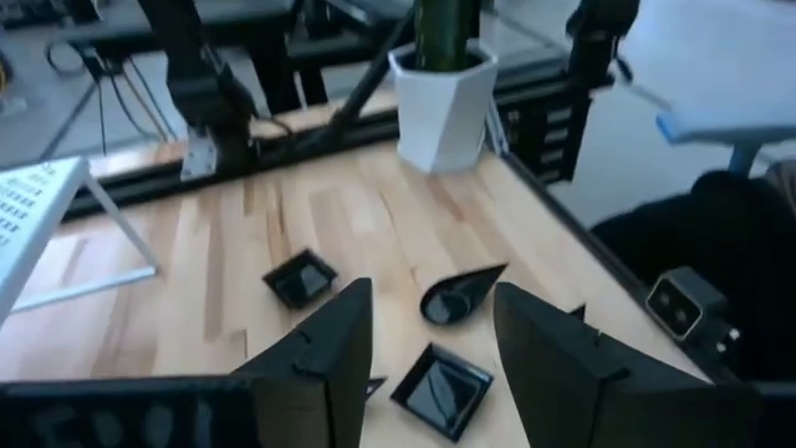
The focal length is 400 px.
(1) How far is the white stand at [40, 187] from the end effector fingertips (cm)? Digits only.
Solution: 39.8
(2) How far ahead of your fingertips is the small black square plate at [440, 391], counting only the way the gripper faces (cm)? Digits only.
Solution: 16.5
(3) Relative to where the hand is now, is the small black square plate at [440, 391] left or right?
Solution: right
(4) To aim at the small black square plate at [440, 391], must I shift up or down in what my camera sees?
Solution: down
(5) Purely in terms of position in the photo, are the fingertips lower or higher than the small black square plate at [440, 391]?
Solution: higher
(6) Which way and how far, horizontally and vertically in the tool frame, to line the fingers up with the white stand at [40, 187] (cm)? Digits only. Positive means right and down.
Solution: -32.0, 2.9
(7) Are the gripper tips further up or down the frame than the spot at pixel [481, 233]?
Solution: down
